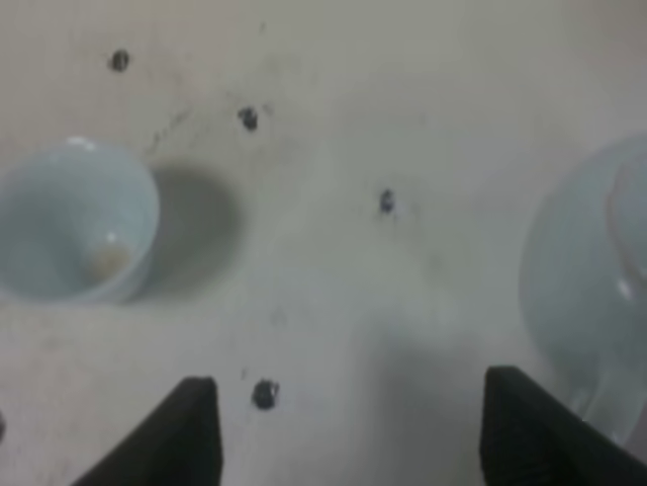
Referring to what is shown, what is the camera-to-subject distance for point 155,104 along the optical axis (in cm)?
26.6

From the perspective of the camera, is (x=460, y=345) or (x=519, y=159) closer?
(x=460, y=345)

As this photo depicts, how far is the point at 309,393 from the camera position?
0.21 meters

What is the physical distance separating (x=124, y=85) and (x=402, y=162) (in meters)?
0.13

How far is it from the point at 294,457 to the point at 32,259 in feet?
0.35

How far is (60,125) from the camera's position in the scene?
26.3 centimetres

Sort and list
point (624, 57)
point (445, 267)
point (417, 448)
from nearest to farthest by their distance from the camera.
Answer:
point (417, 448)
point (445, 267)
point (624, 57)

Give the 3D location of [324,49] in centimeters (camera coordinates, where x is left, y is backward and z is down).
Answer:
(0.1, -27.5, -8.7)

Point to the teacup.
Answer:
(72, 222)

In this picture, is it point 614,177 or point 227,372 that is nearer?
point 227,372

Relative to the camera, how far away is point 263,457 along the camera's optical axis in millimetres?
204

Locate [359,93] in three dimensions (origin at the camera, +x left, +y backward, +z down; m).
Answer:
(-0.014, -0.265, -0.065)

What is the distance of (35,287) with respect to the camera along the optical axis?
0.19m

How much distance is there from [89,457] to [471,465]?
12.6 centimetres

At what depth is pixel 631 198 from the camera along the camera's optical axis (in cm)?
23.8

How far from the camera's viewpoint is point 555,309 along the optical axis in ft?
0.73

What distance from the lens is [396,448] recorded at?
0.20 m

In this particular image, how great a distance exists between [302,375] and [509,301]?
0.08 metres
